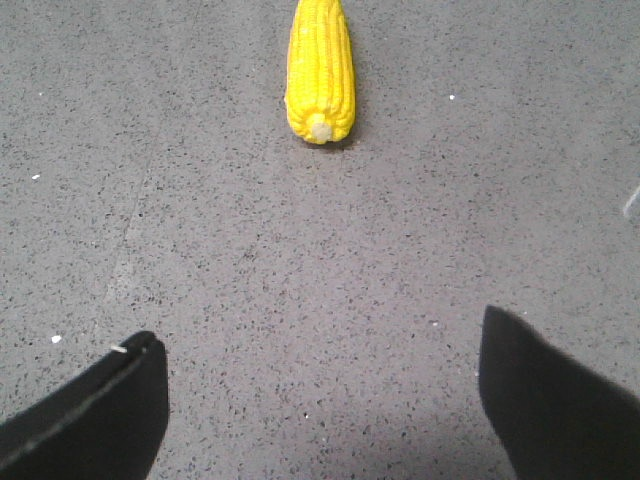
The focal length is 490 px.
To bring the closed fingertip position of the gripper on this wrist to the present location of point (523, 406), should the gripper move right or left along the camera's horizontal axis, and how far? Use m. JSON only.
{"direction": "right", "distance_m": 0.037}

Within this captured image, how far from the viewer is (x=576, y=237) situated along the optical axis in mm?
318

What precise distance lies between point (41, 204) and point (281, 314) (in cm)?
18.8

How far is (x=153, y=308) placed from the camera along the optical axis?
0.297 meters

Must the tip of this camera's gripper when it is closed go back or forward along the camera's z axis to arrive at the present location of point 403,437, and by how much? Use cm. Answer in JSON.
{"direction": "forward", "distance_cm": 13.6}

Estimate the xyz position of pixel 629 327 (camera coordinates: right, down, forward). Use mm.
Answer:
(178, 56, 283)

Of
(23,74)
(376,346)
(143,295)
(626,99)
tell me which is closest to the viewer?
(376,346)

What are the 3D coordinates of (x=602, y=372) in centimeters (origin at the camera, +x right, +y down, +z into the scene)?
(15.5, 7.8, 26.9)

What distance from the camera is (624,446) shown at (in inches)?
2.62

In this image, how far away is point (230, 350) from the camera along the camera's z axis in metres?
0.281

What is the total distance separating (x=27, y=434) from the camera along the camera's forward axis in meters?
0.074

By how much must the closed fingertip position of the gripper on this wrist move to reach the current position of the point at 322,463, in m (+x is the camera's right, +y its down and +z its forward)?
(0.000, 0.085, 0.130)

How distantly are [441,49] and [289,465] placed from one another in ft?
1.150

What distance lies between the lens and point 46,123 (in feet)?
1.269

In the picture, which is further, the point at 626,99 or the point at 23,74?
the point at 23,74

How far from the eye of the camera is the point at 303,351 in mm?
279

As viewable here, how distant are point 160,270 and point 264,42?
0.780 ft

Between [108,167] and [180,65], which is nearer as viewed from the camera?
[108,167]

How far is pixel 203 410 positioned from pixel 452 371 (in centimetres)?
13.6

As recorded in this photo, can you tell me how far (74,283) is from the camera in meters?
0.308

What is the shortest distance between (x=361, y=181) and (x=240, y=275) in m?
0.109

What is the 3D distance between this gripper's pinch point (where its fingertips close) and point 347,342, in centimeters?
16.9

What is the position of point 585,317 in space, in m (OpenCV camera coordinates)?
(0.155, 0.051, 0.287)

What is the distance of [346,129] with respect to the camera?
0.350 meters

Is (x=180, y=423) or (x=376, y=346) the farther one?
(x=376, y=346)

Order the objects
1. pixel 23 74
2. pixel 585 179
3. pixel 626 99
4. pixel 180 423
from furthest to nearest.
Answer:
pixel 23 74 → pixel 626 99 → pixel 585 179 → pixel 180 423
